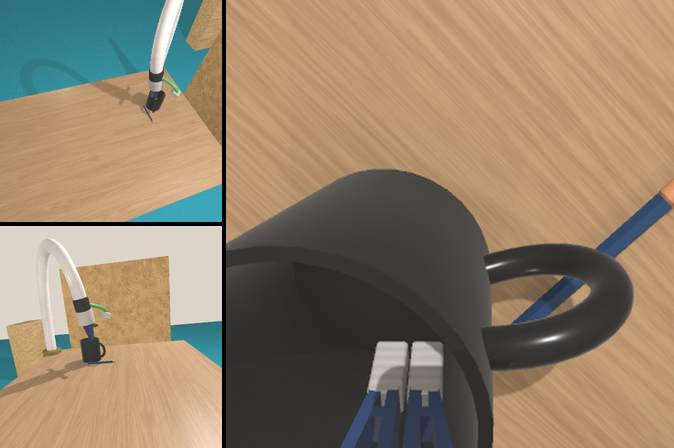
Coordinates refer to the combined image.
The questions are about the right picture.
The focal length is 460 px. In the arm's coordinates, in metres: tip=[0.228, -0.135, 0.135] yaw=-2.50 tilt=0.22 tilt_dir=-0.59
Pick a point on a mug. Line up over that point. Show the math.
Mug: at (305, 337)
Where the gripper would land: (436, 268)
Offset right in the image ~ -0.047 m
Offset up in the image ~ -0.024 m
Image right, in the arm's axes = (cos(yaw), sin(yaw)) = (cos(-2.50), sin(-2.50)) = (-0.801, -0.598)
Image up, in the arm's axes = (-sin(yaw), cos(yaw)) = (0.598, -0.801)
Move = offset right * image right + offset up * image up = -0.047 * (-0.801, -0.598) + (-0.024) * (0.598, -0.801) = (0.023, 0.047) m
Goal = tip + move = (0.228, -0.135) + (0.023, 0.047) = (0.251, -0.088) m
Distance to move = sqrt(0.023**2 + 0.047**2) = 0.052 m
Lined up to begin with (within 0.02 m)? 0.052 >= 0.02, so no
